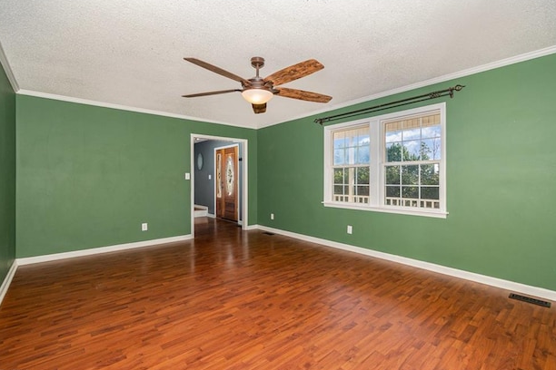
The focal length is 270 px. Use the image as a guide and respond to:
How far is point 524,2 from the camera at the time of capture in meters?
1.97

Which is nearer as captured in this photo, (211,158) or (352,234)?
(352,234)

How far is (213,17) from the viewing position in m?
2.16

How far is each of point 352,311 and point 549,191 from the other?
236 centimetres

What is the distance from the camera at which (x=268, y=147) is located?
20.5 feet

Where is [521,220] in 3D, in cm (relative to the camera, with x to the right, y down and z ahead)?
(262, 39, 288)

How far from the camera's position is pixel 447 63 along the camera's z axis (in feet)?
9.90

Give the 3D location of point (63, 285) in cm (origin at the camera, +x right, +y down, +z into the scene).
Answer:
(-248, 116, 316)

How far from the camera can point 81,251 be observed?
14.4 feet

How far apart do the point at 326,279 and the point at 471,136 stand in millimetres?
2449

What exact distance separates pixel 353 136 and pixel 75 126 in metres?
4.52

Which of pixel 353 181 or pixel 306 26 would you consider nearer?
pixel 306 26

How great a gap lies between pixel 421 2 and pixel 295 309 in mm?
2723

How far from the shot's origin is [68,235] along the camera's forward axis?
429 centimetres

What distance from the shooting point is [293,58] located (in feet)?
9.20

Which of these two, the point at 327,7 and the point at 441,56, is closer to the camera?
the point at 327,7

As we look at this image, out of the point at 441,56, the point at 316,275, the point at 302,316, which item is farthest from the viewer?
the point at 316,275

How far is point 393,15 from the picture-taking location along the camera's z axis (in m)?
2.14

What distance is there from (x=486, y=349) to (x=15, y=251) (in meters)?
5.52

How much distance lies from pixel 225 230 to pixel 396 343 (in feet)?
16.0

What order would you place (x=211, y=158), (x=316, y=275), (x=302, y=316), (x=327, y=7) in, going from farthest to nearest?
(x=211, y=158) > (x=316, y=275) > (x=302, y=316) > (x=327, y=7)

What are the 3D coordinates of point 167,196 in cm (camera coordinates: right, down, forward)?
(-214, 22, 528)

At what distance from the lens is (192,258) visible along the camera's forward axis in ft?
13.8
